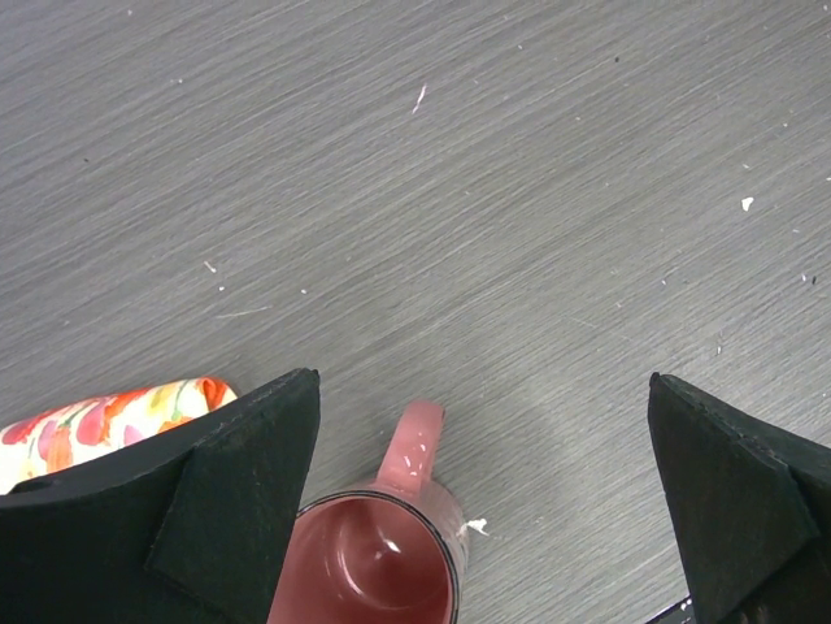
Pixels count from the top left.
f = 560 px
Operator: Suppose the orange floral cloth located at <77, 432> gets nudged to the right in the picture; would it end up more centred?
Robot: yes
Operator: One statement says the orange floral cloth located at <77, 432> is right of the image centre; another says it is left. Which should be rejected, the second or the first?
Robot: the first
